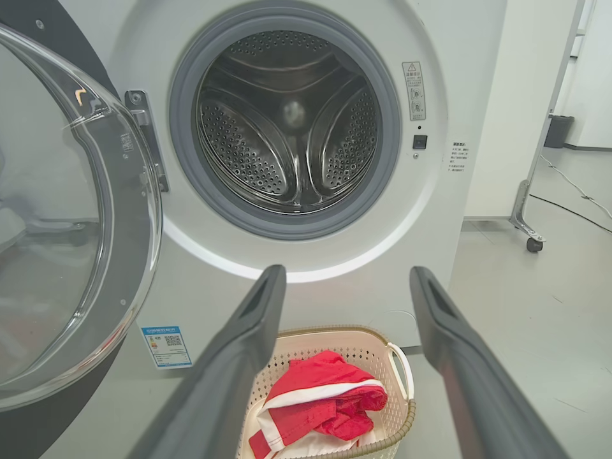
In this photo, the way the basket near (363, 346) must go, left or right, to reach the dark bin near (561, 122) is right.
Vertical direction in the photo, the caster to the dark bin near (561, 122): up.
The blue sticker is placed, relative to the dark bin near (561, 122), to the left in this shot.
Sliding the dark bin near (561, 122) over to the blue sticker would move it in the image in this vertical direction: down.
Camera depth of the dark bin near (561, 122) relative to the basket near (363, 346): farther.
Carrying the caster to the blue sticker means a horizontal move to the left in the frame.
toward the caster, the camera-relative depth direction for the dark bin near (561, 122): closer
